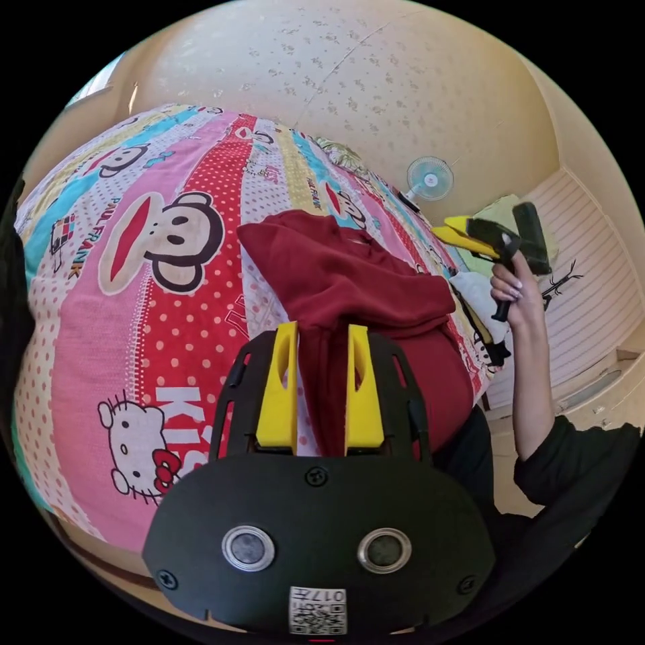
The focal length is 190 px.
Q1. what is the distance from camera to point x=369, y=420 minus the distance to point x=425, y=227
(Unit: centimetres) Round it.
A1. -106 cm.

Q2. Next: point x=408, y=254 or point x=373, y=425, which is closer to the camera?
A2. Point x=373, y=425.

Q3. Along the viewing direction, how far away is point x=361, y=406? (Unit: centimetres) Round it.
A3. 7 cm.

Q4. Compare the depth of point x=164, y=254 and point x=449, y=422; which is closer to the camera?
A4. Point x=164, y=254.

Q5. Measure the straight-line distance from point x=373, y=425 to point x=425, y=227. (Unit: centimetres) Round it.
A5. 149 cm.

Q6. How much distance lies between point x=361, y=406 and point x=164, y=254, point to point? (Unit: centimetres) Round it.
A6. 26 cm.

